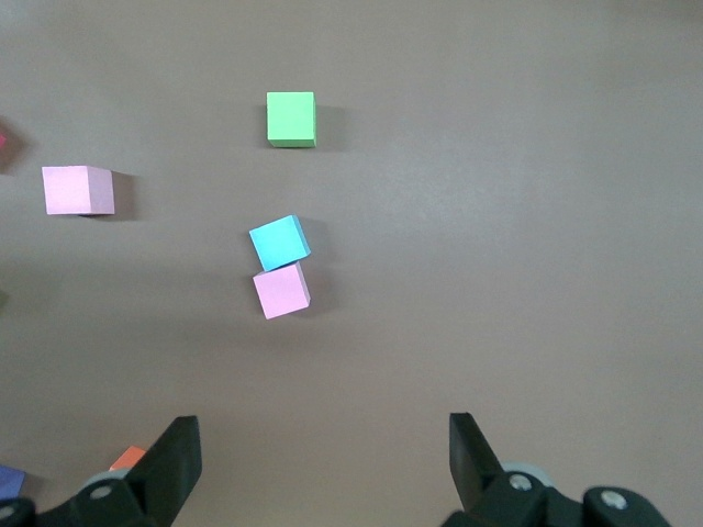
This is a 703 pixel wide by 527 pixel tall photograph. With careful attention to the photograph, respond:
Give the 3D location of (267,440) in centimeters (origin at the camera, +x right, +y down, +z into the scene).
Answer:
(-13.4, 27.1, 65.3)

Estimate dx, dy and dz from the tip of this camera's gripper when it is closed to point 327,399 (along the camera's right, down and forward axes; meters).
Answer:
(-0.029, 0.144, 0.481)

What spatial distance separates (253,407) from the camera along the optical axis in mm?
647

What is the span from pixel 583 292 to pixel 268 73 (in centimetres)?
55.3

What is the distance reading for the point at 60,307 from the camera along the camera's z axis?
63.3cm

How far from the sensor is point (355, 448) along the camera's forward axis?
25.69 inches

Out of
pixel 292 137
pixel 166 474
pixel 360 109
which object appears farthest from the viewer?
pixel 360 109

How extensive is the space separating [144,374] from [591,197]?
712mm

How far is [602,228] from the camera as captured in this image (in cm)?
61.1

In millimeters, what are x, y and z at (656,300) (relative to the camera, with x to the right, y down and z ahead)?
(446, 52, 621)

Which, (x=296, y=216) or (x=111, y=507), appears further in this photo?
(x=296, y=216)

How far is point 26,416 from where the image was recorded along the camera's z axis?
0.652 m

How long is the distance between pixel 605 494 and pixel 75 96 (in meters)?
0.738

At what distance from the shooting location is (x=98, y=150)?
0.607 m

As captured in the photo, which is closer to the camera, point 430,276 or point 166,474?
point 166,474

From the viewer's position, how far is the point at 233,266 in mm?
624

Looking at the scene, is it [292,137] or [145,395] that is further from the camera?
[145,395]

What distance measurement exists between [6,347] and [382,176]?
0.625 metres

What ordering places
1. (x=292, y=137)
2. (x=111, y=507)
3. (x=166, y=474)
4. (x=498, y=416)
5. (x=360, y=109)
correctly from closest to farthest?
(x=111, y=507) → (x=166, y=474) → (x=292, y=137) → (x=360, y=109) → (x=498, y=416)

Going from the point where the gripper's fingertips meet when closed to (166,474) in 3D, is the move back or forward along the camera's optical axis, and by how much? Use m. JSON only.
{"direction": "back", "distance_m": 0.042}

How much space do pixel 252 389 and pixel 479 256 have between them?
0.393 m

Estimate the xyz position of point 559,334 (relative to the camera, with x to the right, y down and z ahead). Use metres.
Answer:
(0.305, 0.103, 0.629)

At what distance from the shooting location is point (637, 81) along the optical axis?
1.925 feet

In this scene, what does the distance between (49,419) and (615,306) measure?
877 millimetres

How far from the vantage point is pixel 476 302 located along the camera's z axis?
2.051ft

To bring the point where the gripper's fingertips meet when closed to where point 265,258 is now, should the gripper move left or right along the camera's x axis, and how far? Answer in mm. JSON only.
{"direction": "left", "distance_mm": 107}

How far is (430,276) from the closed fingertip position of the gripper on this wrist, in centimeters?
47.6
